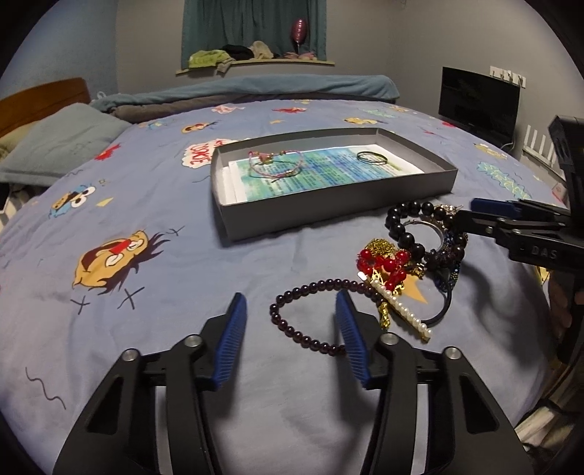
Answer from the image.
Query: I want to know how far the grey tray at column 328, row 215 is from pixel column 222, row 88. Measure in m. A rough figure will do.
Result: 1.11 metres
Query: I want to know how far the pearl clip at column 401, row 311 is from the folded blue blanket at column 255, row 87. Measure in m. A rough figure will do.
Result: 1.22 metres
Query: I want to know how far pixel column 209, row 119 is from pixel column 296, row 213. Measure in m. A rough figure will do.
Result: 0.69 metres
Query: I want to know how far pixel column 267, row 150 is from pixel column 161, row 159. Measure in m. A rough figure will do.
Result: 0.22 metres
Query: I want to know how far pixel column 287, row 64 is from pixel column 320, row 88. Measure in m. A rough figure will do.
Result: 1.25 metres
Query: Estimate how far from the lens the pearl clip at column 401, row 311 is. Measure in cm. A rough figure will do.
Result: 13 centimetres
